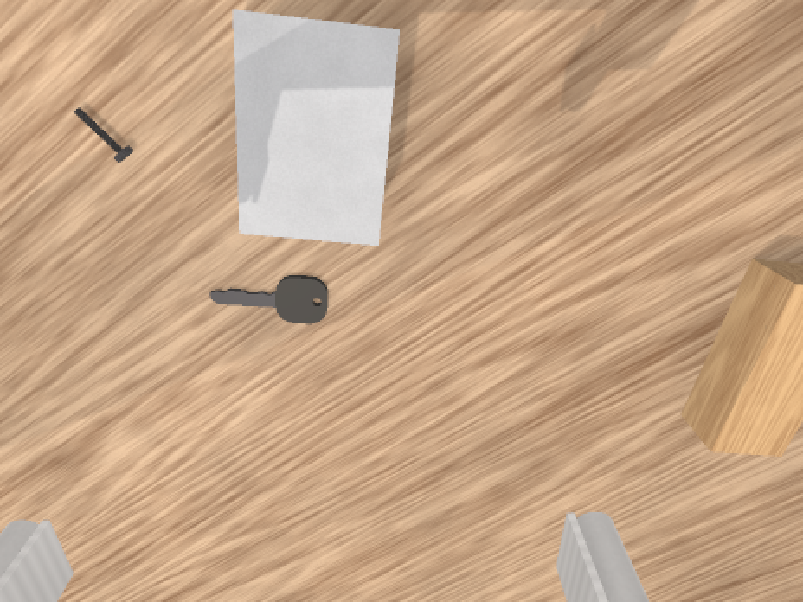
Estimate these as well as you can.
wrist camera vertical offset from the gripper axis to the block located at x=312, y=125
(Unit: centimeters) Positive means up.
Answer:
5.7
How far should the hand move laterally to line up with the key, in centimeters? Positive means left.
Answer:
3.2
by how far is the bolt above or below the gripper axis in the wrist cam image
(Unit: centimeters) Positive means up.
Answer:
4.7
Give me the side offset to the block located at x=312, y=125, measured from the fingertips. (Unit: centimeters) Positive means left.
Answer:
0.9
Move the end effector until it points at the surface at x=289, y=545 — how far in each direction, sideways and vertical, in centimeters? Positive means left and up.
Answer:
4.5, -18.1
How far is the fingertip position from the block located at x=774, y=355, in centimeters?
Answer:
21.1
What forward distance along the approach axis separates the fingertips from the block located at x=312, y=125, in centimeters?
Answer:
9.4
How far ahead, along the approach direction, is the bolt from the gripper fingers, in centimeters?
Answer:
13.1
